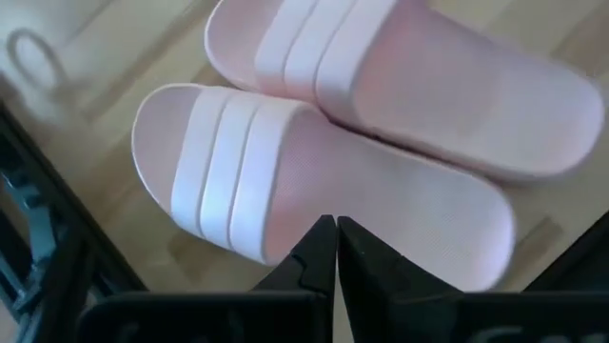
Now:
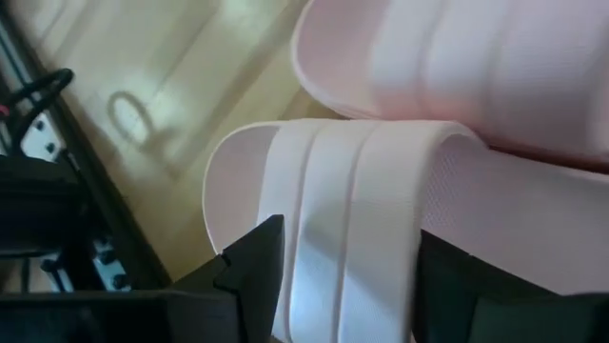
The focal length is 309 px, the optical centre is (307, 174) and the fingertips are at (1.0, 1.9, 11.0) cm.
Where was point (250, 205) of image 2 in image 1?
[174, 149]
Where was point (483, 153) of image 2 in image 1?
[325, 124]
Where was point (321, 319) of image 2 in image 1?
[221, 213]
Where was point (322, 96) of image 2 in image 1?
[224, 72]
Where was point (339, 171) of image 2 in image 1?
[240, 127]
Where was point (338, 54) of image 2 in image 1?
[238, 44]
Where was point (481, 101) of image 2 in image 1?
[312, 90]
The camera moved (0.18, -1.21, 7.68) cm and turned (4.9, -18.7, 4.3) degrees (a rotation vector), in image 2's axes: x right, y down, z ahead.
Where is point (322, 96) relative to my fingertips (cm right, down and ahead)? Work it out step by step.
Same point in image 1: (224, 72)
Lens distortion: small
Without the rotation = (224, 72) rotated by (-4.9, 18.7, -4.3) degrees = (321, 106)
Shift in y = 106 - 96 = 10 px
Pixels from centre = 106 - 174 = -68 px
Depth = (focal length × move down - pixels from centre × move ahead) / shift = (309 × (-1.21) - (-68) × 7.68) / 10 = (-373.89 - (-522.24)) / 10 = 148.35 / 10 = 14.8 cm
Right of the camera = (x - centre x) × depth / focal length = (322 - 307) × 14.8 / 309 = 0.7 cm
Down from the camera = (y - centre y) × depth / focal length = (96 - 174) × 14.8 / 309 = -3.7 cm
From the fingertips = (right, down, depth) - fingertips = (0.7, -3.7, 14.8) - (1.0, 1.9, 11.0) = (-0.3, -5.6, 3.8) cm
Between the fingers? no
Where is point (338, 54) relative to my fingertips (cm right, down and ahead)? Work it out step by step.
Same point in image 1: (238, 44)
Lens distortion: small
Without the rotation = (238, 44) rotated by (-4.9, 18.7, -4.3) degrees = (333, 78)
Shift in y = 78 - 54 = 24 px
Pixels from centre = 78 - 174 = -96 px
Depth = (focal length × move down - pixels from centre × move ahead) / shift = (309 × (-1.21) - (-96) × 7.68) / 24 = (-373.89 - (-737.28)) / 24 = 363.39 / 24 = 15.1 cm
Right of the camera = (x - centre x) × depth / focal length = (338 - 307) × 15.1 / 309 = 1.5 cm
Down from the camera = (y - centre y) × depth / focal length = (54 - 174) × 15.1 / 309 = -5.9 cm
From the fingertips = (right, down, depth) - fingertips = (1.5, -5.9, 15.1) - (1.0, 1.9, 11.0) = (0.5, -7.8, 4.1) cm
Between the fingers? no
